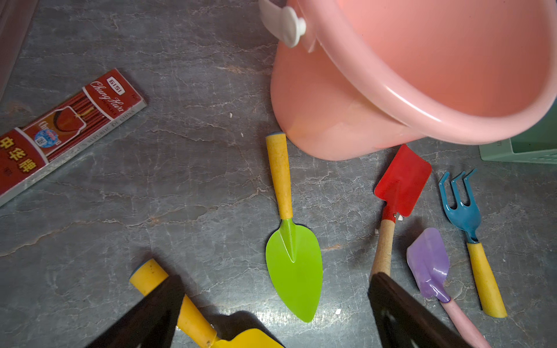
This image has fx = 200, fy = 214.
Operator: how far till the fingertips are even with the bucket seen at (331, 120)
Answer in cm.
Robot: 10.1 centimetres.
Operator: Work out how far the gripper fingertips are from the green trowel seen at (294, 265). Answer in cm.
Robot: 16.6 centimetres.
Operator: Left or right of the claw is the bucket seen at (331, 120)?
Robot: Right.
